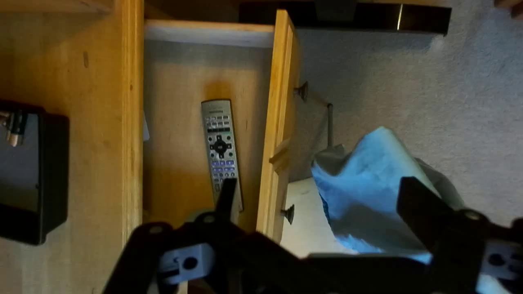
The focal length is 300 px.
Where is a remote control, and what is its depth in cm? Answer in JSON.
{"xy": [217, 108], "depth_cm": 49.4}
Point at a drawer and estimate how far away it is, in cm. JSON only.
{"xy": [213, 60], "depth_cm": 51.0}
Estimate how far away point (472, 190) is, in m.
0.980
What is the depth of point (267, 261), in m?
0.085
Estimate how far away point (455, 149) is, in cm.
97.1
